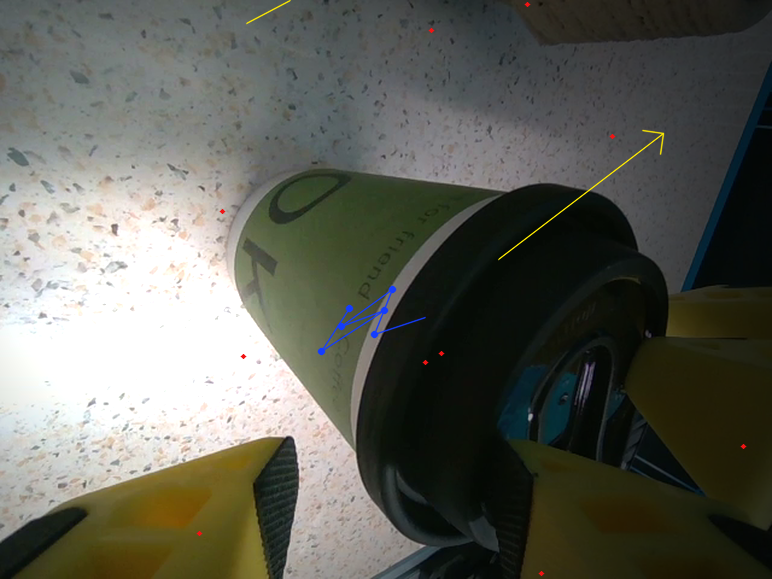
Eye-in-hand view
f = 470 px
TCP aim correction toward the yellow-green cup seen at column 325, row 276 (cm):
1.6 left / 2.5 up
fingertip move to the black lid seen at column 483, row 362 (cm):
1.6 right / 2.3 up / 0.2 forward
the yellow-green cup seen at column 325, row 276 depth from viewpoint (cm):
11.1
